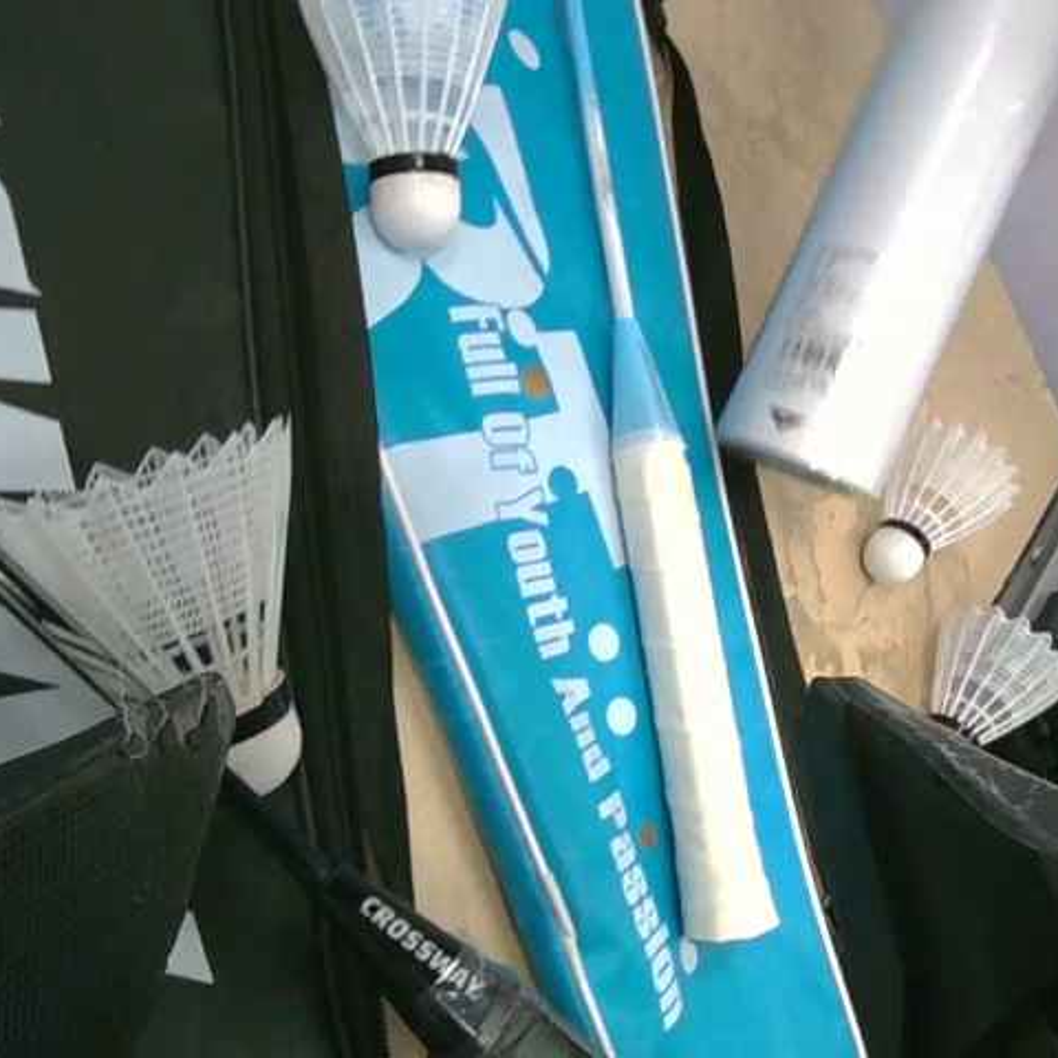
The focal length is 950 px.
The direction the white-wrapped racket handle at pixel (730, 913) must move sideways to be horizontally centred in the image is left.
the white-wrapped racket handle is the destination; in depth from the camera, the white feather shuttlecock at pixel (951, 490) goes closer
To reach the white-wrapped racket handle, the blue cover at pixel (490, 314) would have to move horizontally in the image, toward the right.
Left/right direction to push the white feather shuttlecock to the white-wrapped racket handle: left.
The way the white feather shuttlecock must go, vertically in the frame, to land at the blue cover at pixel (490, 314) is up.
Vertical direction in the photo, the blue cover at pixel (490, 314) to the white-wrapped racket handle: down.
